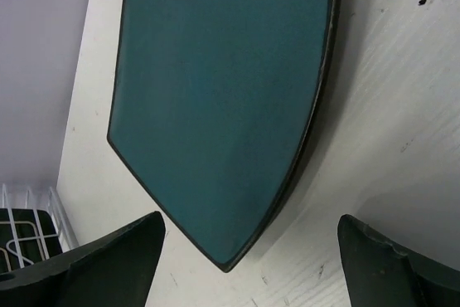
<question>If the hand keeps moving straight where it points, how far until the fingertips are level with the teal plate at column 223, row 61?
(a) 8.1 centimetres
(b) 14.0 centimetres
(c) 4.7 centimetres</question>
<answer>a</answer>
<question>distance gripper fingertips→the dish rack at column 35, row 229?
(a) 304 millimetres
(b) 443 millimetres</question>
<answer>b</answer>
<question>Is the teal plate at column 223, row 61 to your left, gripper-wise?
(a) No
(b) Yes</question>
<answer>b</answer>
